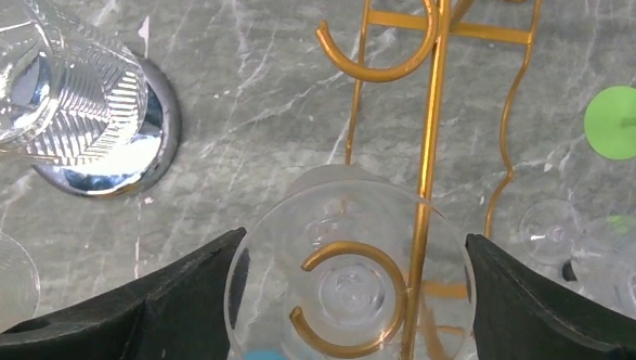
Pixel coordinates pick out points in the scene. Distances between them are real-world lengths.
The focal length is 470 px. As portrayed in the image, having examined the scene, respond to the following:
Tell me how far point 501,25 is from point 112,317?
457 mm

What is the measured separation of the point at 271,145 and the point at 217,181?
0.06 m

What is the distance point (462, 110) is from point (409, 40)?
0.09 m

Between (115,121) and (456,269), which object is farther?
(115,121)

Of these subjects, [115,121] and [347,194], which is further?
[115,121]

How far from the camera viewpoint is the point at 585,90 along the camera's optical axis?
44.5cm

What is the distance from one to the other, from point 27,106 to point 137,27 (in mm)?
328

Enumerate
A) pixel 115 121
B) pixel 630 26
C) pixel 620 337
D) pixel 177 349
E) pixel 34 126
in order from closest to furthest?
1. pixel 620 337
2. pixel 177 349
3. pixel 34 126
4. pixel 115 121
5. pixel 630 26

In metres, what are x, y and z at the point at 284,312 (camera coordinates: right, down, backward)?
(-0.009, 0.038, -0.138)

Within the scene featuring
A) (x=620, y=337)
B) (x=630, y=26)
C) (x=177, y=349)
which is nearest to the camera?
(x=620, y=337)

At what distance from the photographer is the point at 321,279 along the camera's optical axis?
5.36 inches

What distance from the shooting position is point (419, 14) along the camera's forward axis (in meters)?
0.45

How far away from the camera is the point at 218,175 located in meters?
0.48

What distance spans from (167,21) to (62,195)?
0.20 metres

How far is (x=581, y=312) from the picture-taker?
0.258ft

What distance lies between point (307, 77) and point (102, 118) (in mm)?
270

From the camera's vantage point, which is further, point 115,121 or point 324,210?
point 115,121

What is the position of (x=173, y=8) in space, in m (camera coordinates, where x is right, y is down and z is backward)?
(-0.136, -0.165, -0.468)

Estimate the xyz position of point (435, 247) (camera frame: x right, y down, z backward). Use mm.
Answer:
(34, 20, -134)

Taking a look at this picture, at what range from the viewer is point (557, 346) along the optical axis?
0.07 m

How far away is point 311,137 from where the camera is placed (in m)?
0.47

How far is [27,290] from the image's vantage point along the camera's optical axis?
9.93 inches

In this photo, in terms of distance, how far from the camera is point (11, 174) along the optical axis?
1.606ft
